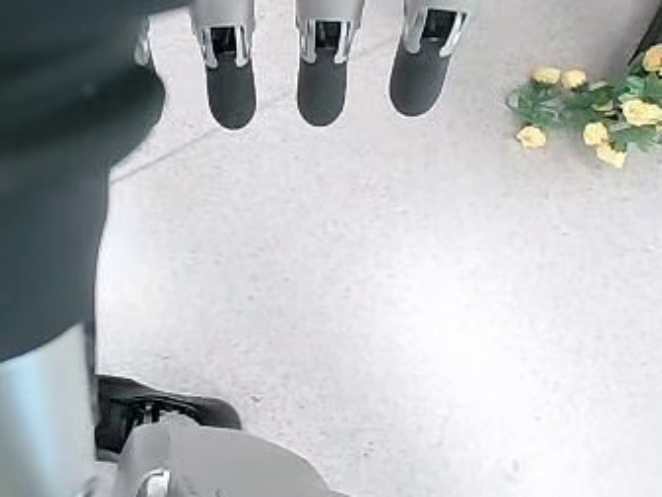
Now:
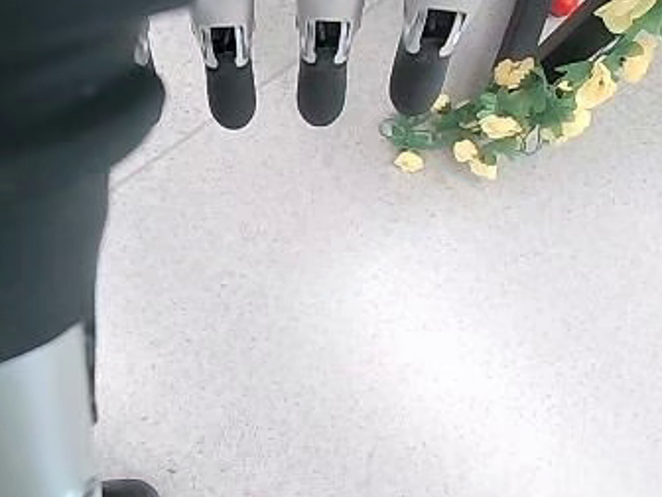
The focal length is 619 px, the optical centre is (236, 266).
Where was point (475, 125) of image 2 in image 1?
[612, 108]
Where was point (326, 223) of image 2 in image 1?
[436, 187]
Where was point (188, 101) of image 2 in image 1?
hidden
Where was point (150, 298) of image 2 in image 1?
[254, 234]
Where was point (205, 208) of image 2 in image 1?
[319, 153]
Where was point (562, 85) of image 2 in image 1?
out of view
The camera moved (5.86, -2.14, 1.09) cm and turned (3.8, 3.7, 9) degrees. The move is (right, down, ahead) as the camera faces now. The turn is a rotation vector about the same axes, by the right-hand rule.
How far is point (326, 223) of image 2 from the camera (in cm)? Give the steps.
Match in image 1: (436, 187)
Lens distortion: small
Corrected for the turn = (436, 187) rotated by (-3.8, -3.7, -9) degrees = (380, 203)
Parallax in x = 380 - 326 = 54 px
Pixels from centre = 380 - 236 = 144 px
Depth = (focal length * move right - pixels from centre * move ahead) / parallax = (619 * 5.86 - 144 * 1.09) / 54 = (3627.34 - 156.96) / 54 = 3470.38 / 54 = 64.3 cm
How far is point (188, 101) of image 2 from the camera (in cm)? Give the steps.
Match in image 1: hidden, so can't triangulate
Depth by eye ≈ 65.7 cm
